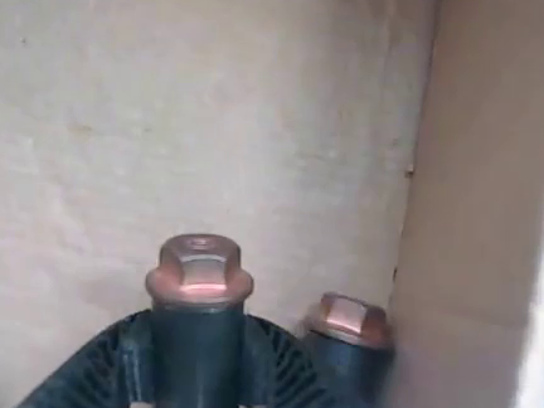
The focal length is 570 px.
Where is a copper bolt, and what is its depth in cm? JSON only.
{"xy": [348, 319], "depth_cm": 14.4}
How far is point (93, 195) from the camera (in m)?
0.162
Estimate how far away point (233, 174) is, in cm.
16.2
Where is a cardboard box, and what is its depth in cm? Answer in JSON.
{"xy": [78, 92], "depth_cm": 16.4}
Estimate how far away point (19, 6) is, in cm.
16.5
